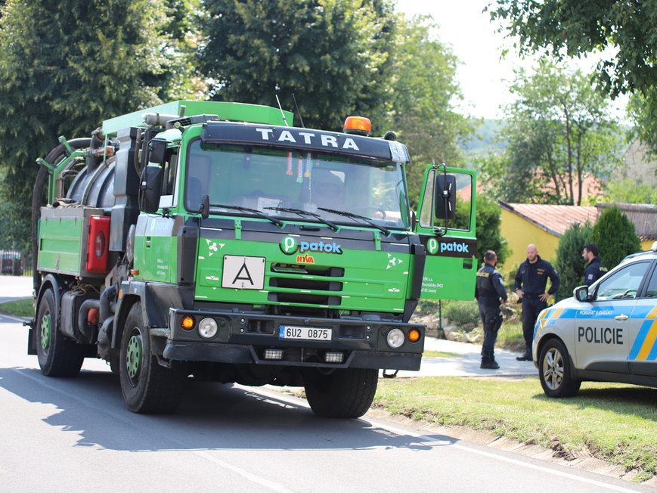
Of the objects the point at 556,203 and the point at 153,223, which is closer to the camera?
the point at 153,223

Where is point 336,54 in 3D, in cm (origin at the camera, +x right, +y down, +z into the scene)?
(20, -520, 2725)

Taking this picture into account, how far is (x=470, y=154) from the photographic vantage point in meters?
67.7

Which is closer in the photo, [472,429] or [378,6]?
[472,429]

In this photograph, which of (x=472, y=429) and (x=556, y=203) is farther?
(x=556, y=203)

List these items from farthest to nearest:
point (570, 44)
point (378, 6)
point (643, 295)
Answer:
point (378, 6) → point (570, 44) → point (643, 295)

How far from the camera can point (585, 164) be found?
5602cm

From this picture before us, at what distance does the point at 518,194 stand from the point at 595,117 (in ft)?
19.2

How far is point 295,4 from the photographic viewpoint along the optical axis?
1079 inches

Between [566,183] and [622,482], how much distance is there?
168 ft

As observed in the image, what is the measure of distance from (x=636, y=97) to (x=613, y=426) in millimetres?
16364

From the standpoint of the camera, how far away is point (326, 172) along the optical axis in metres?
9.97

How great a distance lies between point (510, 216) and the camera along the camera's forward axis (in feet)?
111

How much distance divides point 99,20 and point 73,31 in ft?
3.12

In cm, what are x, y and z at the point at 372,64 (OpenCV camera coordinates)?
(123, -511, 2835)

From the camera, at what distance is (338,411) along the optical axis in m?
10.9

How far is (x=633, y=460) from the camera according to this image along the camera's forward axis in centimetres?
831

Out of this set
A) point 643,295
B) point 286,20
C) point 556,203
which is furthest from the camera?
point 556,203

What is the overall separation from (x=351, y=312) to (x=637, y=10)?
8.33 meters

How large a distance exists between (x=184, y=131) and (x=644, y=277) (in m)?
5.29

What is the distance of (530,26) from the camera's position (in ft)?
55.9

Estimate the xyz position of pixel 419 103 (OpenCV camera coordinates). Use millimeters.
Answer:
(5286, -8280, 58325)

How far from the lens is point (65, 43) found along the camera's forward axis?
1087 inches
